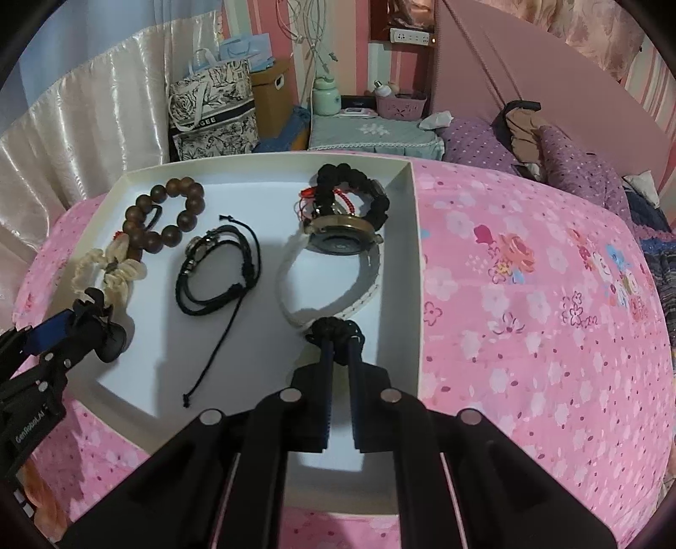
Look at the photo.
point (472, 98) depth (centimeters)	71.1
point (335, 396) depth estimate (centimeters)	14.1
distance camera to point (504, 236) (centimeters)	18.5
nearer the camera, point (399, 302) or point (154, 245)	point (399, 302)
point (469, 168) depth (centimeters)	23.1
point (216, 398) distance from viewpoint (centimeters)	14.1
point (469, 168) to point (335, 396) straight line (centimeters)	24.7
